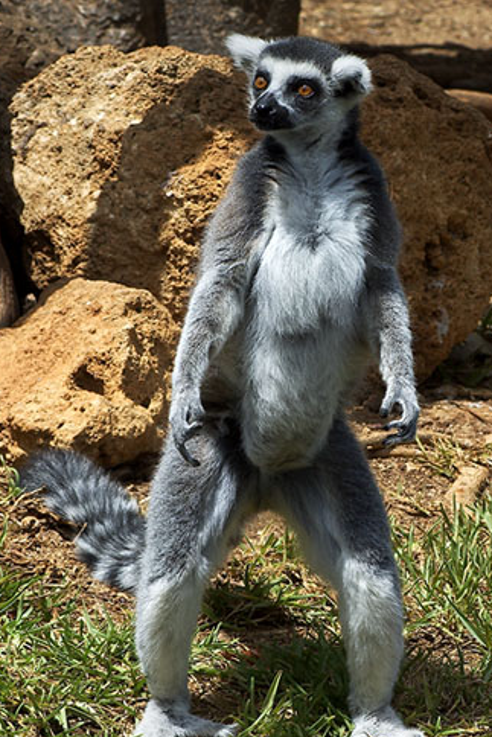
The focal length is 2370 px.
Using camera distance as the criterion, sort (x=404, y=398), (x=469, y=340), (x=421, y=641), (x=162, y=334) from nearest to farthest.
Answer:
(x=404, y=398), (x=421, y=641), (x=162, y=334), (x=469, y=340)

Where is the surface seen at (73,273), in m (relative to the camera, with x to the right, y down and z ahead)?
(-0.82, -0.45, 11.32)

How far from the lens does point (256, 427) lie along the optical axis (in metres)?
7.14

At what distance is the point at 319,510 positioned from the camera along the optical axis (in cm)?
721

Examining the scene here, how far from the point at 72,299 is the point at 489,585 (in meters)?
2.74

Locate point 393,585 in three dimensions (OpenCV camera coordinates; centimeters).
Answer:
(44, 65, 705)

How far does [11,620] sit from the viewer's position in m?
8.13

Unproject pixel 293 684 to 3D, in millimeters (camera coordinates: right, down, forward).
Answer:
(156, 1041, 7802)

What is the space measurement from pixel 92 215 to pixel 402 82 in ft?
5.98

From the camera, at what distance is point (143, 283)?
37.1 ft

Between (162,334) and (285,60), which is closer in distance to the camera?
(285,60)

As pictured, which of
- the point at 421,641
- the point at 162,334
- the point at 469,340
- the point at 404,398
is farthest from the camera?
the point at 469,340

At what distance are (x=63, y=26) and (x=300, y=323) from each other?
21.0ft

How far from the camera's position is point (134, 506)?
8.70 metres

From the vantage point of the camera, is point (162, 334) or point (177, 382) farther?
point (162, 334)

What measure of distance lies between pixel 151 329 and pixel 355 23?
34.2ft

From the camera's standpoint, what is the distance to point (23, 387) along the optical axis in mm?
9968

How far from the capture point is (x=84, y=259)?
443 inches

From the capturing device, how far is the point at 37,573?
882cm

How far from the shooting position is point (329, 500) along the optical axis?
7193mm

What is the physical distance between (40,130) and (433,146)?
197 centimetres

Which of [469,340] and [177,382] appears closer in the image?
[177,382]

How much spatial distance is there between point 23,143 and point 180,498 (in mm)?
4882
